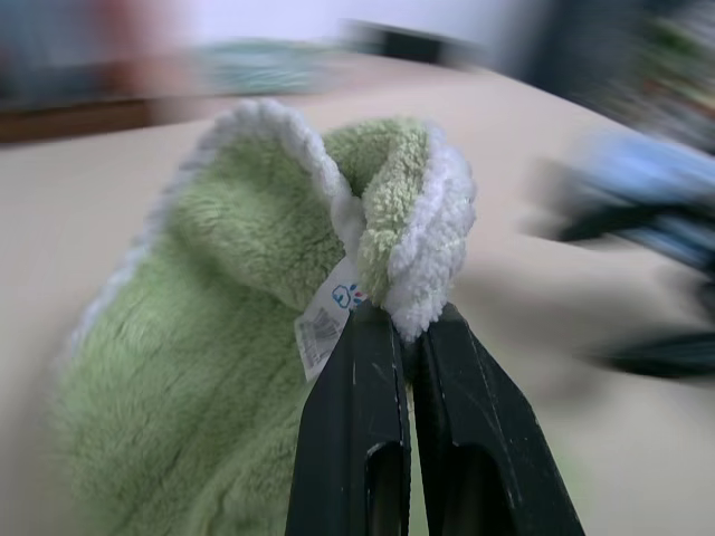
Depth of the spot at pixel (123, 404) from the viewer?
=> I'd estimate 12.4 cm.
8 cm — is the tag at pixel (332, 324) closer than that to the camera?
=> No
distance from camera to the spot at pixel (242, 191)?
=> Maybe 12.6 cm.
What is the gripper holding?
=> A green towel with white edging
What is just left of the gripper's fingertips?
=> A white tag with a barcode
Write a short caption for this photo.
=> A robot gripper lifts a fuzzy green cloth above a pale table.
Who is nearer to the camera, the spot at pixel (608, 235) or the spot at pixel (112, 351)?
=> The spot at pixel (112, 351), it seems.
